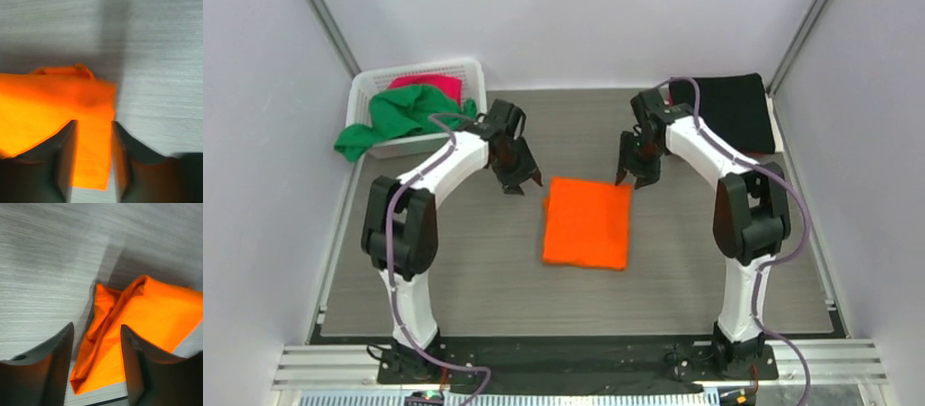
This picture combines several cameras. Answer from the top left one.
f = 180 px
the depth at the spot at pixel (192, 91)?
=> approx. 18.4 centimetres
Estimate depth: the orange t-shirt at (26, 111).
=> approx. 20.7 centimetres
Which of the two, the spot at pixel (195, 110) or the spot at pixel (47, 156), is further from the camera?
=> the spot at pixel (195, 110)
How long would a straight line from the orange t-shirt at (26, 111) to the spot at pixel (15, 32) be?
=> approx. 8.6 centimetres
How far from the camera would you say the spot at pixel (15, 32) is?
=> approx. 19.3 centimetres
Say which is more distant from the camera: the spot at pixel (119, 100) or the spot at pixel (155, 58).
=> the spot at pixel (119, 100)
